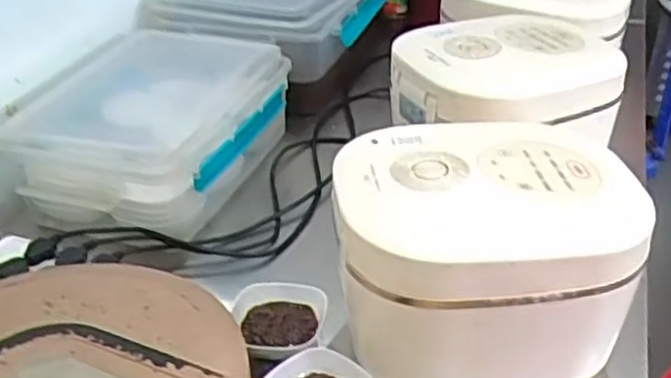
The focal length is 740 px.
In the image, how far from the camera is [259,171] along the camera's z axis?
1.107 meters

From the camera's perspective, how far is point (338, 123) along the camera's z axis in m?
1.226

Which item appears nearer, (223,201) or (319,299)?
(319,299)

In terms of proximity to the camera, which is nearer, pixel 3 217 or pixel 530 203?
pixel 530 203

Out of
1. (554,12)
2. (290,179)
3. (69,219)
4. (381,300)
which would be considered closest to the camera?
(381,300)

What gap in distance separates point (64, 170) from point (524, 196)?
53.1cm

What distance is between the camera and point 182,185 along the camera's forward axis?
2.917 ft

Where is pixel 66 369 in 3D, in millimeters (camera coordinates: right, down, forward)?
(-219, 148, 617)

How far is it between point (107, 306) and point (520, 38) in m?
0.595

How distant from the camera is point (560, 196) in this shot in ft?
2.084

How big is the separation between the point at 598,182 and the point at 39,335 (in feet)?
1.677

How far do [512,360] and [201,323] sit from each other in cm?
27.6

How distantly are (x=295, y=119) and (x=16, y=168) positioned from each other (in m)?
0.424

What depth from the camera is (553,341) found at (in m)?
0.628

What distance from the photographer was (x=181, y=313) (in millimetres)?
664

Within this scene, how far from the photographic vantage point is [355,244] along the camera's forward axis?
61.0cm

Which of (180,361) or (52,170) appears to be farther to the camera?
(52,170)

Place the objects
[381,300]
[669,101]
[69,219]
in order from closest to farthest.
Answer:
[381,300] < [69,219] < [669,101]

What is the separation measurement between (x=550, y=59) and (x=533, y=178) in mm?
306

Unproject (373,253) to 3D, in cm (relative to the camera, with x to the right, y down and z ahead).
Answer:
(3.1, 5.2, 59.3)

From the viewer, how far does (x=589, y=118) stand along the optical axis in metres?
0.881

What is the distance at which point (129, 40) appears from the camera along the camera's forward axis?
1139 millimetres

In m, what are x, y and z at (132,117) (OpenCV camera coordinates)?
(-0.299, -0.105, 1.134)
